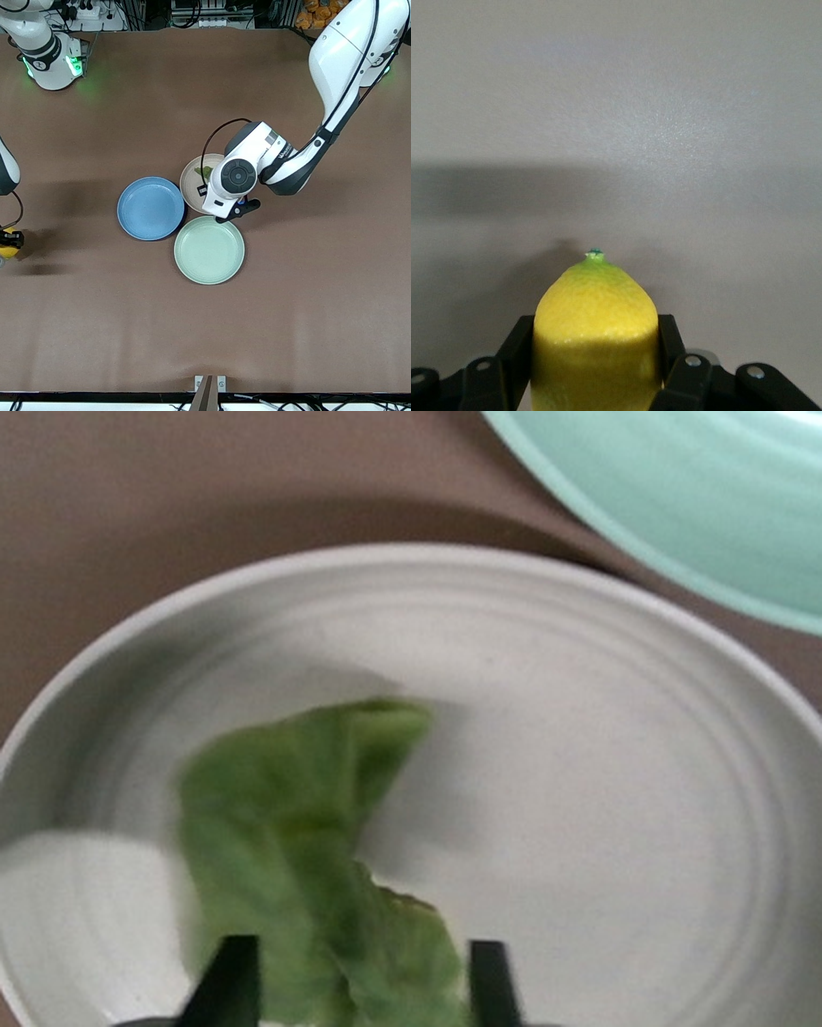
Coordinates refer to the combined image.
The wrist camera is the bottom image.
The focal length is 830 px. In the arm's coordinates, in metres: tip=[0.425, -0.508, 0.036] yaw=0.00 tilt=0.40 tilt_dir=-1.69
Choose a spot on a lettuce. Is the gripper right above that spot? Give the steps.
Lettuce: pixel (330, 913)
Going straight down, the gripper lands at: (365, 979)
Error right in the picture ≈ -0.007 m
Error up in the picture ≈ 0.014 m
Picture right, in the arm's axes = (cos(yaw), sin(yaw)) = (cos(0.00), sin(0.00)) = (1.000, 0.000)
Picture up, in the arm's axes = (-sin(yaw), cos(yaw)) = (0.000, 1.000)
Move = error right × picture right + error up × picture up = -0.007 × (1.000, 0.000) + 0.014 × (0.000, 1.000) = (-0.007, 0.014) m
New position = tip + move = (0.425, -0.508) + (-0.007, 0.014) = (0.418, -0.494) m
Length of the move = √((-0.007)² + 0.014²) = 0.016 m
Lined up (within 0.02 m)? 0.016 < 0.02, so yes
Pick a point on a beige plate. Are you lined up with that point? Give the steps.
Beige plate: pixel (665, 794)
Going straight down, the gripper lands at: (365, 979)
Error right in the picture ≈ 0.063 m
Error up in the picture ≈ 0.030 m
Picture right, in the arm's axes = (cos(yaw), sin(yaw)) = (cos(0.00), sin(0.00)) = (1.000, 0.000)
Picture up, in the arm's axes = (-sin(yaw), cos(yaw)) = (0.000, 1.000)
Move = error right × picture right + error up × picture up = 0.063 × (1.000, 0.000) + 0.030 × (0.000, 1.000) = (0.063, 0.030) m
New position = tip + move = (0.425, -0.508) + (0.063, 0.030) = (0.488, -0.478) m
Length of the move = √(0.063² + 0.030²) = 0.070 m
Lined up (within 0.02 m)? 0.070 ≥ 0.02, so no
